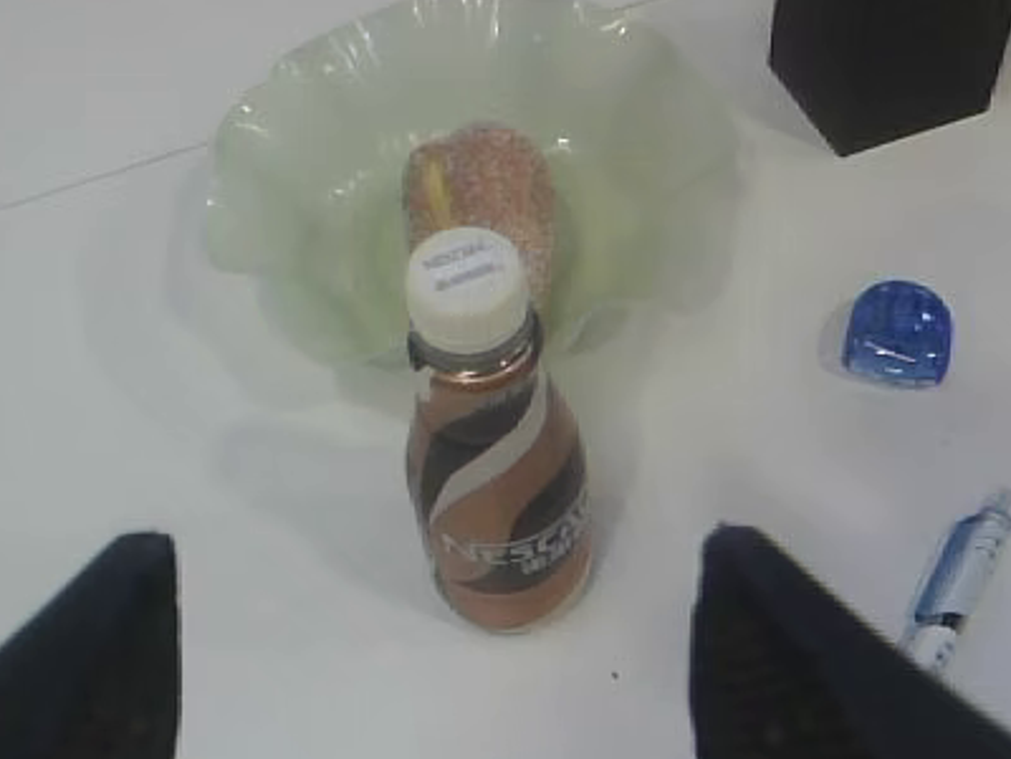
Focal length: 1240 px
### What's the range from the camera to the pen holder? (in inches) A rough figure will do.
~19 in

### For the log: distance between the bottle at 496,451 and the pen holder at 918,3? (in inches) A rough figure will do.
~11 in

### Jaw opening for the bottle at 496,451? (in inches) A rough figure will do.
~2 in

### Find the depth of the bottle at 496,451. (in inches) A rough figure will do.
~14 in

